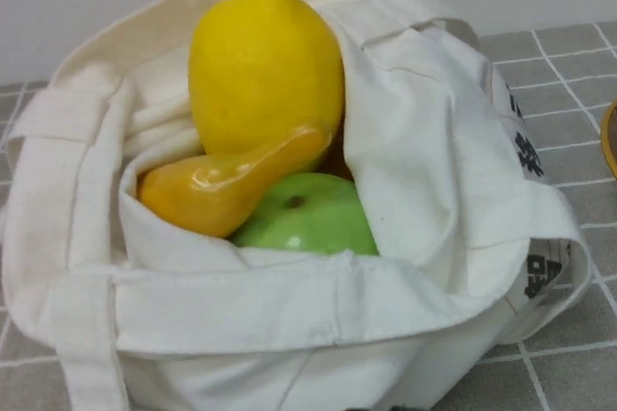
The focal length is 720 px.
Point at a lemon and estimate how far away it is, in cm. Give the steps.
Pixel: (265, 52)
Opposite edges: (189, 80), (339, 53)
Size in the image = sqrt((339 - 189)^2 + (80 - 53)^2) = 152 px
Physical size ≈ 5.9 cm
Distance from the camera = focal length * physical size / size in the image = 720 * 5.9 / 152 = 27.9 cm
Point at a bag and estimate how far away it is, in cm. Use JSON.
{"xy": [254, 339], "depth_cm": 22.6}
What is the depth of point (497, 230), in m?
0.250
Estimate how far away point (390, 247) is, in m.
0.255
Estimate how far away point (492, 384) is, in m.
0.300
